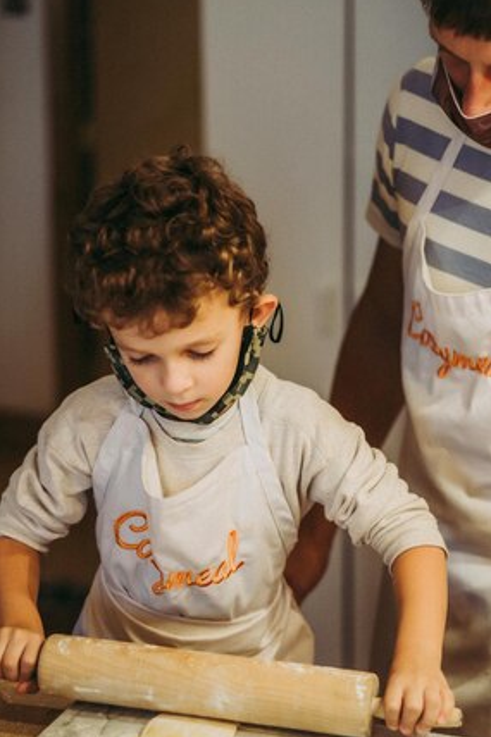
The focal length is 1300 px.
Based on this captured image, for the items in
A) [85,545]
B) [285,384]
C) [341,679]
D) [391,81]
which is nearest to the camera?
[341,679]

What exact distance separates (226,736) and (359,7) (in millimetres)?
1302

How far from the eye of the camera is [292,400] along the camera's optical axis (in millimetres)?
1316

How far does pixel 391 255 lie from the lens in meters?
1.56

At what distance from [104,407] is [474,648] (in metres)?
0.50

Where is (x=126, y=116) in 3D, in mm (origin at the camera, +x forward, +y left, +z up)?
(4268, 383, 813)

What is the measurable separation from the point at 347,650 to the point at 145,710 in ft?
3.74

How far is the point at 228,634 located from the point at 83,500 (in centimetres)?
20

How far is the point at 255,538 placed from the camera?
51.2 inches

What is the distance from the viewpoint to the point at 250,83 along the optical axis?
2.16 metres

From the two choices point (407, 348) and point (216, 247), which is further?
point (407, 348)

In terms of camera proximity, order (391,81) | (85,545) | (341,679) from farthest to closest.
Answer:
(85,545) → (391,81) → (341,679)

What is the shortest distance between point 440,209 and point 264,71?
83 centimetres

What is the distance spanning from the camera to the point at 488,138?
127 cm

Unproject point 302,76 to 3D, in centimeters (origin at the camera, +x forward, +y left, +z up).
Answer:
(213, -9, 47)

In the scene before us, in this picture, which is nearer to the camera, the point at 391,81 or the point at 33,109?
the point at 391,81

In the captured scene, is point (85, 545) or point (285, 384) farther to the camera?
point (85, 545)

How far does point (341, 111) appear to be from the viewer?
2.10 meters

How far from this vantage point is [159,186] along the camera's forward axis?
47.7 inches

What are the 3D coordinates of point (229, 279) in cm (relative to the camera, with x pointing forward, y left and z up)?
(118, 1, 8)

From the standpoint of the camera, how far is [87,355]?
4604mm

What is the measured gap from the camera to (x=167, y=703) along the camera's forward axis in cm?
112

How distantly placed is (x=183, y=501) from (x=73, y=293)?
0.23 meters
